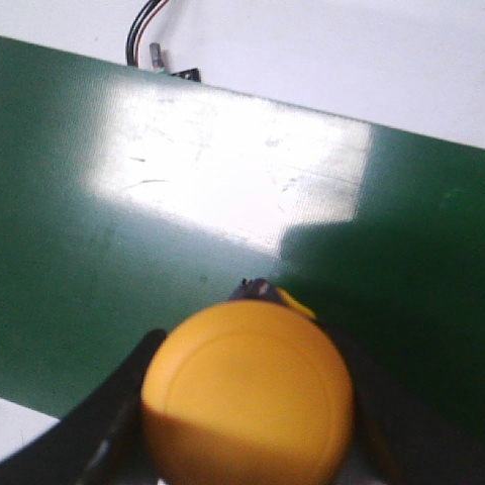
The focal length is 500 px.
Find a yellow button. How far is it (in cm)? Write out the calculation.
Pixel: (249, 389)
Opposite edges: (142, 392), (352, 392)
Size in pixels = 352 - 142 = 210 px
Actual size ≈ 3.6 cm
Distance from the camera = focal length * actual size / size in pixels = 500 * 3.6 / 210 = 8.6 cm
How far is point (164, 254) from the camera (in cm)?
20.0
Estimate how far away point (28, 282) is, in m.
0.209
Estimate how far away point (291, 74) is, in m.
0.264
